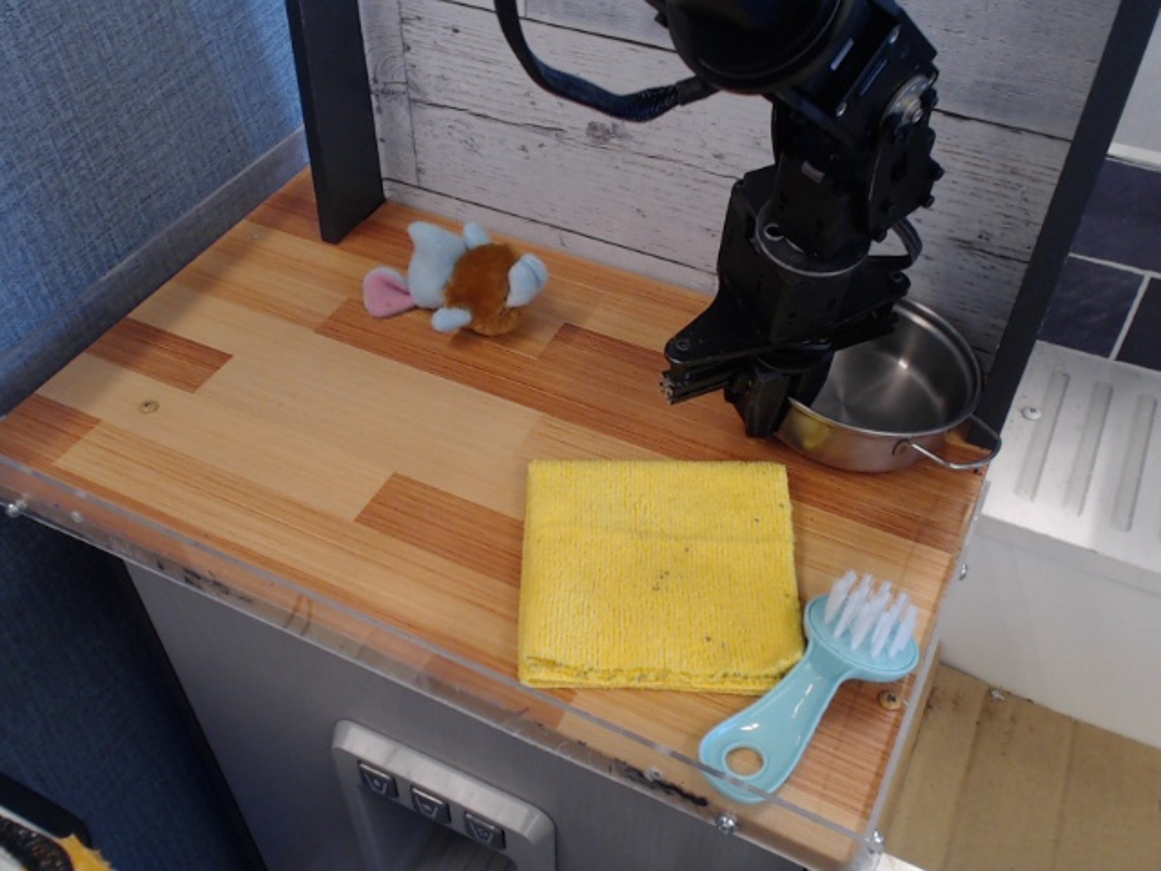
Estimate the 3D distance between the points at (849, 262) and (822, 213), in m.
0.02
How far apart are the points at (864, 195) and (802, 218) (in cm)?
2.8
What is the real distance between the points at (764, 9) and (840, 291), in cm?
16.6
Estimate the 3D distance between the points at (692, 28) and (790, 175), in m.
0.10
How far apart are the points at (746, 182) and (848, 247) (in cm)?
4.9
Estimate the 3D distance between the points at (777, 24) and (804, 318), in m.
0.16
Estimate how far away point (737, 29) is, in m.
0.26
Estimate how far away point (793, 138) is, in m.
0.36
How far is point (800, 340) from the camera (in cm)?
41.0
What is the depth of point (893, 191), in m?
0.35
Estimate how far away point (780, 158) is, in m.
0.36
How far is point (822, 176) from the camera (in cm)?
34.8
